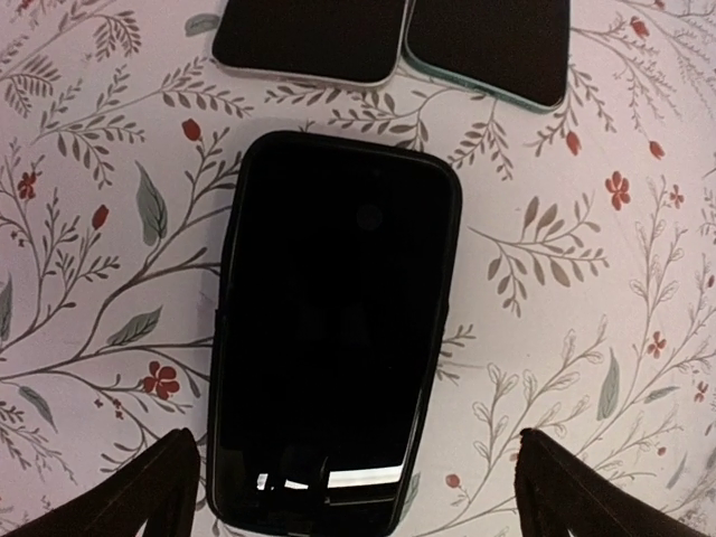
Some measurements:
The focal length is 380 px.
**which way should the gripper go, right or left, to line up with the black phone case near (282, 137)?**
left

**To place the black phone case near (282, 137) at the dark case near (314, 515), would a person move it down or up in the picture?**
down

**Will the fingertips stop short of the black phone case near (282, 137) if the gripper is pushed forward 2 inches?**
yes

